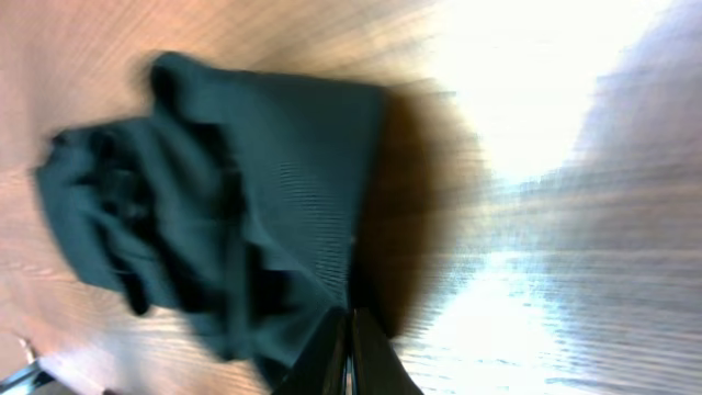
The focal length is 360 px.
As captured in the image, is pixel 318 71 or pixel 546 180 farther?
pixel 318 71

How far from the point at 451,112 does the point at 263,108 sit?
8.5 centimetres

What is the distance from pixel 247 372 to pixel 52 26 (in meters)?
0.384

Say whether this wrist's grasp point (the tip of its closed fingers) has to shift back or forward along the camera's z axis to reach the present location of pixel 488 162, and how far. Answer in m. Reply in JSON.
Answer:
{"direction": "forward", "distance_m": 0.063}

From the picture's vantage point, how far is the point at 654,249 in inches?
5.21

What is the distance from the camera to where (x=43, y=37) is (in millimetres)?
365

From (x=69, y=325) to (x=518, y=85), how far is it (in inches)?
28.96

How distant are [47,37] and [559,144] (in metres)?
0.468

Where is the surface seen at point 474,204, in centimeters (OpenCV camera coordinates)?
(5.9, 0.4, 16.5)

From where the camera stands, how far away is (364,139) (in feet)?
0.512

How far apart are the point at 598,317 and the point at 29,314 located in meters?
0.973

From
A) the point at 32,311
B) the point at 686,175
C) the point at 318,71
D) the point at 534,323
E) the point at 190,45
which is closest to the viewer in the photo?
the point at 686,175

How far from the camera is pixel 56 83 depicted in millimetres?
377

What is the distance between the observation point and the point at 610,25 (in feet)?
0.404

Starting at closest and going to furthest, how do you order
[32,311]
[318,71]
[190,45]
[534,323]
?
[534,323] < [318,71] < [190,45] < [32,311]

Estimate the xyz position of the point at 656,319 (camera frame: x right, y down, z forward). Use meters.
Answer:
(0.121, 0.048, 0.138)

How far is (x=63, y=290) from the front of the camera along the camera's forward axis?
0.552 metres

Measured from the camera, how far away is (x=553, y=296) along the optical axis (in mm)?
156

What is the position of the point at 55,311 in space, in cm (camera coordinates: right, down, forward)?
(-50.5, 19.9, 60.8)

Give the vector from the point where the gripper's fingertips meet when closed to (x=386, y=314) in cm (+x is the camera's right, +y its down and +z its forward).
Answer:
(2.3, 3.5, 11.6)

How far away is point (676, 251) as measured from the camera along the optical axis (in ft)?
0.423

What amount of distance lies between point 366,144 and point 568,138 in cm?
8.0

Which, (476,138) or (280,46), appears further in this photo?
(280,46)

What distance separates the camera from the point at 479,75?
150 millimetres

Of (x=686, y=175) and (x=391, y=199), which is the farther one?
(x=391, y=199)

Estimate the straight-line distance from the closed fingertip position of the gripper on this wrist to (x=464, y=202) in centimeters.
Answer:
9.7

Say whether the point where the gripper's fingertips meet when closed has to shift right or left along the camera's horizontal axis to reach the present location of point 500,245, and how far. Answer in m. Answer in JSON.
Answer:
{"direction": "right", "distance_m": 0.071}
